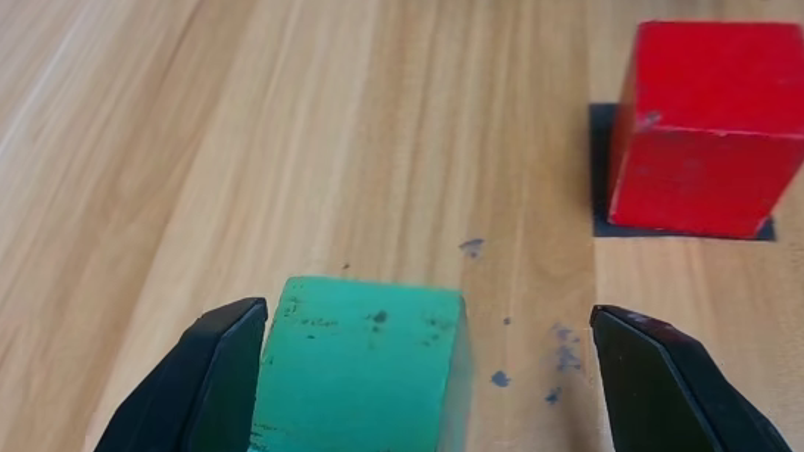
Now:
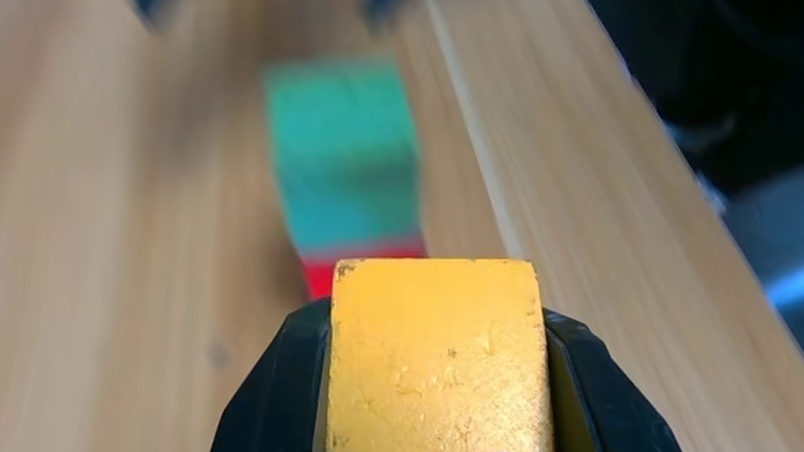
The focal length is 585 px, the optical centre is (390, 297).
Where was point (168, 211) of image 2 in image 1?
[439, 63]
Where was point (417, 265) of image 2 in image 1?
moved
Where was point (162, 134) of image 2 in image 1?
out of view
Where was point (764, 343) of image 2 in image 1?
out of view
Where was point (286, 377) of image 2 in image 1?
on the gripper
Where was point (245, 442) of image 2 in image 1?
on the gripper
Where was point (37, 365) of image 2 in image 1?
[286, 205]
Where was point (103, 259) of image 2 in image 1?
[364, 106]
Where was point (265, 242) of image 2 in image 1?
[553, 109]
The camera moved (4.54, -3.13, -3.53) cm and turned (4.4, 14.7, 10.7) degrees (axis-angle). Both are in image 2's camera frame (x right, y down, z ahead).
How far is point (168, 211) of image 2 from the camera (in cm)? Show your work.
In image 1: (439, 63)
Lens distortion: small
Corrected for the turn = (439, 63) rotated by (-4.4, -14.7, -10.7) degrees = (249, 118)
Parallax in y = 118 - 211 = -93 px
Pixels from centre = 118 - 297 = -179 px
Depth = (focal length * move down - pixels from centre * move ahead) / parallax = (585 * (-3.13) - (-179) * (-3.53)) / (-93) = (-1831.05 - 631.87) / (-93) = -2462.92 / (-93) = 26.5 cm
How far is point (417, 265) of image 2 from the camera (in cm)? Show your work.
In image 1: it moved, so can't triangulate
Estimated depth ≈ 11.0 cm
